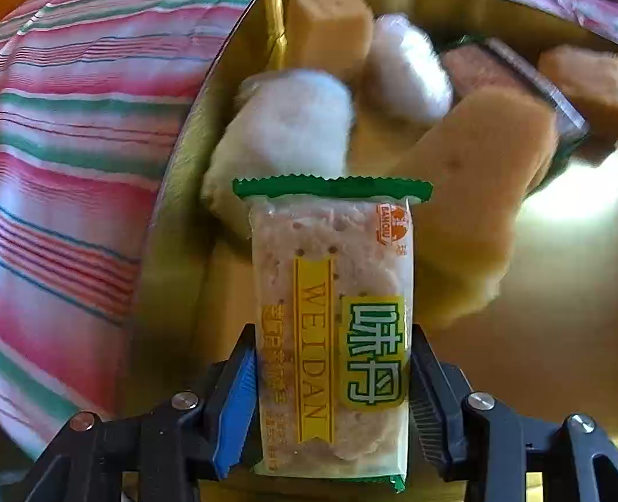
1. Is it the green-edged cracker packet or point (392, 3) that's farther from the camera?
point (392, 3)
